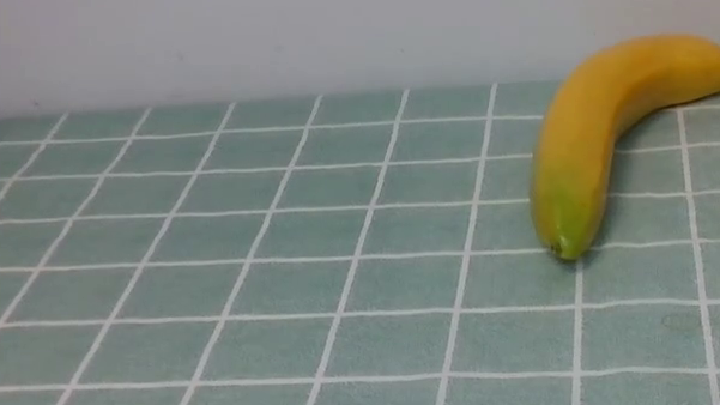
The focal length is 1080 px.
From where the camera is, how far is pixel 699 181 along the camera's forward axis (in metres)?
0.476

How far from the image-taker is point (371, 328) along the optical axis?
425 mm

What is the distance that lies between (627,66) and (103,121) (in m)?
0.296

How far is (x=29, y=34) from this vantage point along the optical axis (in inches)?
24.73

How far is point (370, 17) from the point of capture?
1.940 feet

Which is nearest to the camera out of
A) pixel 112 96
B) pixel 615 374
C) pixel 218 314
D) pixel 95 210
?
pixel 615 374

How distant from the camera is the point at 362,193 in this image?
51.8 centimetres

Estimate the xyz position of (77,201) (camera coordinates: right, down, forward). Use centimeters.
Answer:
(-13.9, 0.1, 55.8)

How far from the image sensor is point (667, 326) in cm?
39.3

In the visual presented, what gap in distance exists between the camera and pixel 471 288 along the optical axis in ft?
1.432

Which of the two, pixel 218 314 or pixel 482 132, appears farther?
pixel 482 132

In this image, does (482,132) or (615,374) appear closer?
(615,374)

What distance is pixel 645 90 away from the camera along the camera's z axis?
516 mm

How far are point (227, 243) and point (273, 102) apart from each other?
141mm

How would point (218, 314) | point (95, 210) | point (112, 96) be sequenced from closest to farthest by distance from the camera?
point (218, 314) < point (95, 210) < point (112, 96)

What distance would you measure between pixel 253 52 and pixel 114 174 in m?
0.103

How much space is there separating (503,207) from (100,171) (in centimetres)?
22.1

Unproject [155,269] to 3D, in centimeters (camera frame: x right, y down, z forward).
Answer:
(-9.0, 3.0, 49.1)

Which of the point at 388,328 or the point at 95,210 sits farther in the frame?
the point at 95,210

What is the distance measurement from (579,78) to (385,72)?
0.137m

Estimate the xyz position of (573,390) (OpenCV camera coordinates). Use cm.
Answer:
(7.5, 6.6, 37.3)

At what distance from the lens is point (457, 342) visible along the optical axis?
40.9 cm

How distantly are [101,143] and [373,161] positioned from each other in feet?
0.525
